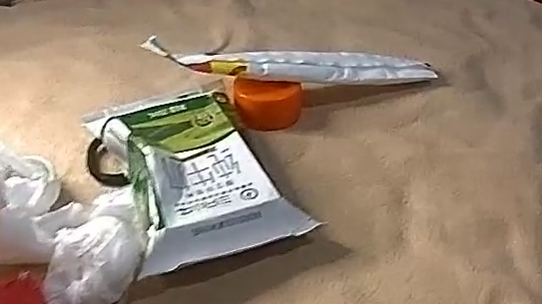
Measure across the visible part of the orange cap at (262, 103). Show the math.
True size ≈ 4.5 cm
Endpoints: (234, 103), (302, 103)
Apparent size = 302 − 234 = 68 px
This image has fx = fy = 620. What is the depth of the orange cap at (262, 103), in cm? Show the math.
Distance = focal length × true size ÷ apparent size = 620 × 4.5 ÷ 68 = 41.0 cm
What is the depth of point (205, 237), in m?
0.309
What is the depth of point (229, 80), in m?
0.446
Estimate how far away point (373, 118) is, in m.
0.393
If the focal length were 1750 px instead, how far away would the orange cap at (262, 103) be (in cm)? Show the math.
Distance = focal length × true size ÷ apparent size = 1750 × 4.5 ÷ 68 = 115.8 cm
